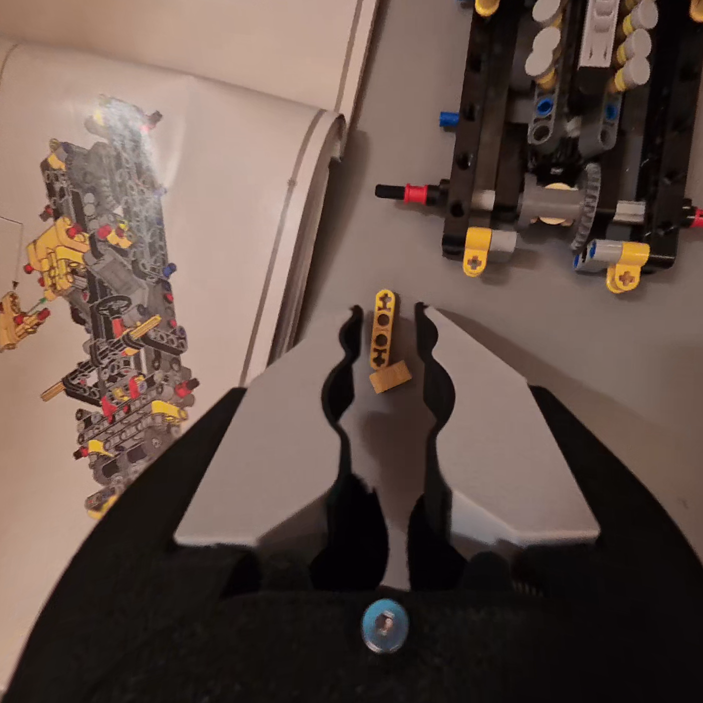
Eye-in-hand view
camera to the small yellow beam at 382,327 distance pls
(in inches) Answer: about 6.2 inches
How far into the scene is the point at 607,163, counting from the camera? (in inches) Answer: about 4.9 inches
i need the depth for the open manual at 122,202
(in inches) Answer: about 6.6 inches
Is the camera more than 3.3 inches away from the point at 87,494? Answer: yes
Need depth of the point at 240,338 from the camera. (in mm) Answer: about 162 millimeters
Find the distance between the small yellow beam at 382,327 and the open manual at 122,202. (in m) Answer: about 0.112 meters
